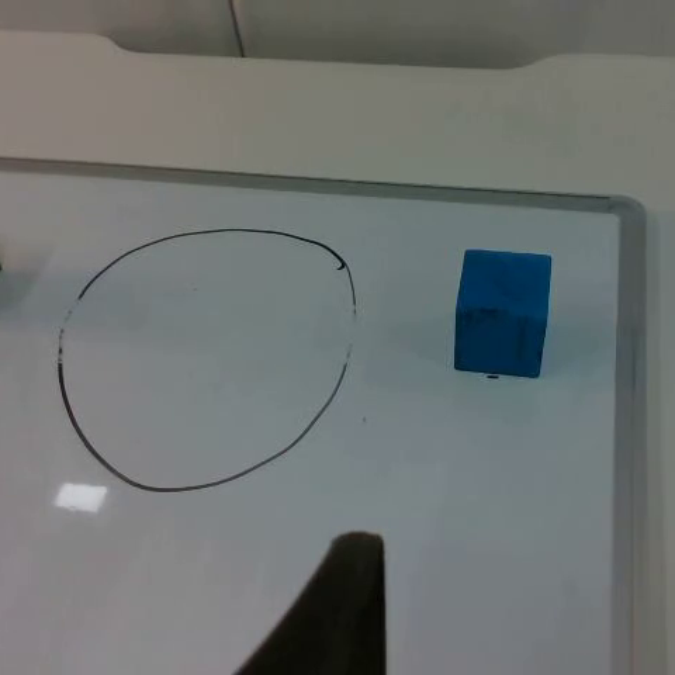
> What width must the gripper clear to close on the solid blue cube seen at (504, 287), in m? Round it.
0.05 meters
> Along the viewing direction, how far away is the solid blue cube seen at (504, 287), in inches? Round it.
18 inches
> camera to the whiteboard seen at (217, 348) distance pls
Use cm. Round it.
51 centimeters
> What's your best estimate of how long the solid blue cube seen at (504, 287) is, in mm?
68 millimeters
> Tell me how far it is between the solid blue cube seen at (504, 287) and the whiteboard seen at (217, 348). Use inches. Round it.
7 inches
